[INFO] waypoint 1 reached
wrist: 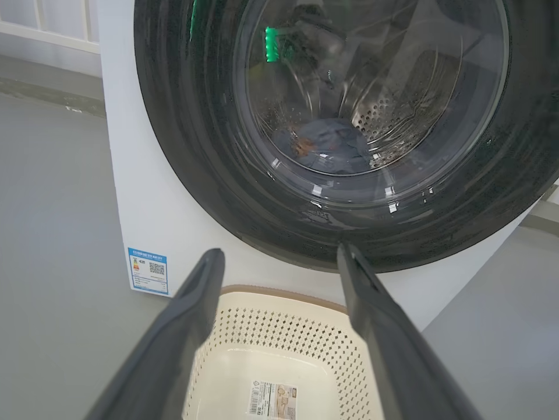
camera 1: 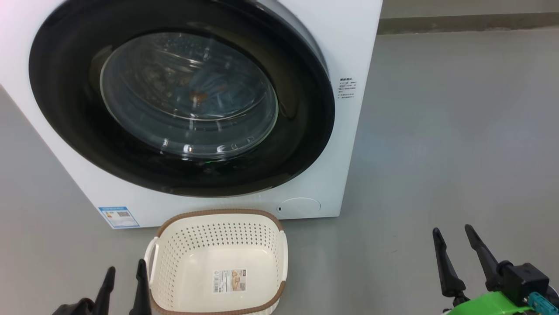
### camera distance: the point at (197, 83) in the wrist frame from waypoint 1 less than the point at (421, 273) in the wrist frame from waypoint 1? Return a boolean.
True

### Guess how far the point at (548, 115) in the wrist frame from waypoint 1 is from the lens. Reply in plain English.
The point at (548, 115) in the wrist frame from waypoint 1 sits about 260 mm away.

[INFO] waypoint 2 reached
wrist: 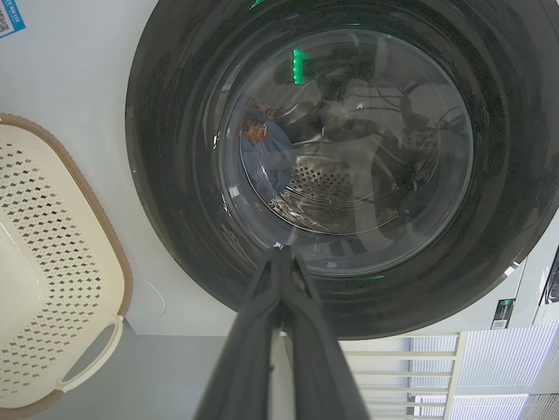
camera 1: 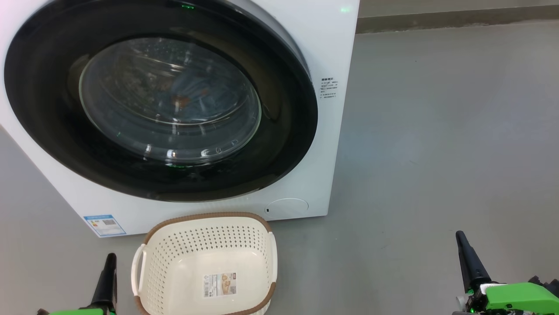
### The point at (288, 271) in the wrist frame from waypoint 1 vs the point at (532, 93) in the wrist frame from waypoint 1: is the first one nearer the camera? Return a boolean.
False

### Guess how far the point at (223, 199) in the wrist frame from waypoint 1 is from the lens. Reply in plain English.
The point at (223, 199) in the wrist frame from waypoint 1 sits about 363 mm away.

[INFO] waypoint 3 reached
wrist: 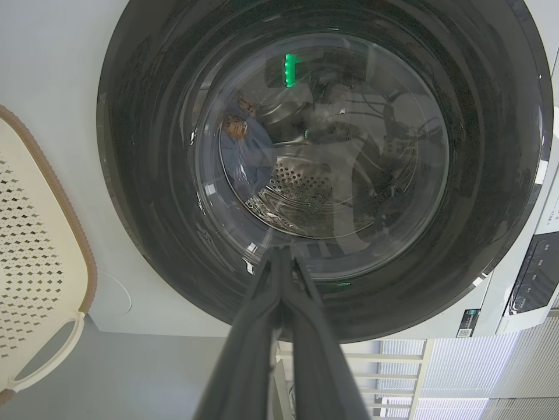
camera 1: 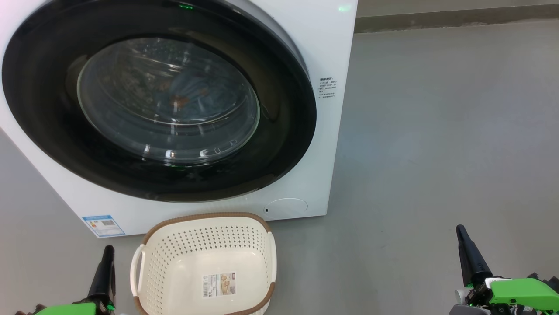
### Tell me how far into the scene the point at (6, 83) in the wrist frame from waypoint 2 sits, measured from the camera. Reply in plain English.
About 338 mm from the camera.

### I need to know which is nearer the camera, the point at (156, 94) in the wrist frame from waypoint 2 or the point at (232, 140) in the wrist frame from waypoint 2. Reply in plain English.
The point at (156, 94) in the wrist frame from waypoint 2 is closest.

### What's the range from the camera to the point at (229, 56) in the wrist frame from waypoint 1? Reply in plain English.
Roughly 294 mm.

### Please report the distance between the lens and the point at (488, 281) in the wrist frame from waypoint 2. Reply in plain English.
It's 314 mm away.

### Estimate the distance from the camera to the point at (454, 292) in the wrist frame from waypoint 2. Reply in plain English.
331 mm from the camera.

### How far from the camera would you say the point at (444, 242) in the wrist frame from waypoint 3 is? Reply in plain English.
That's 318 mm.

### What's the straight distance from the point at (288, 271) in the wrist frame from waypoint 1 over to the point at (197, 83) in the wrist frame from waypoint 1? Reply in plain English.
Estimated: 310 mm.

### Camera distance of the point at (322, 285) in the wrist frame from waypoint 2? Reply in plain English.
Close to 383 mm.

